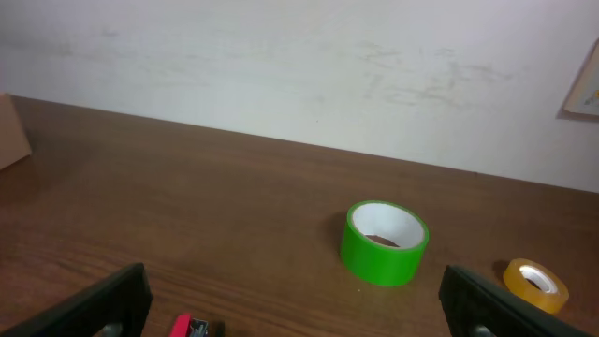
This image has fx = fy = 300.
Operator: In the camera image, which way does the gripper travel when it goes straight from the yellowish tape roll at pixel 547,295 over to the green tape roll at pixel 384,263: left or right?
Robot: left
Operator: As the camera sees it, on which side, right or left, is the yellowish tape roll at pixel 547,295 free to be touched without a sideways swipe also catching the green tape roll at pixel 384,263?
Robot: right
